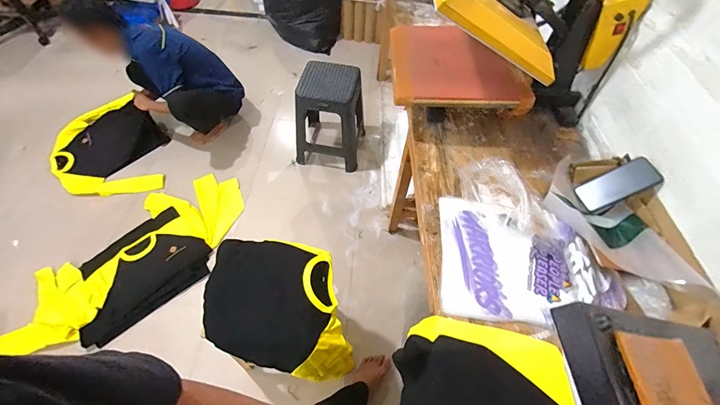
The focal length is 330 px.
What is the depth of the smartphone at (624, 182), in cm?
81.9
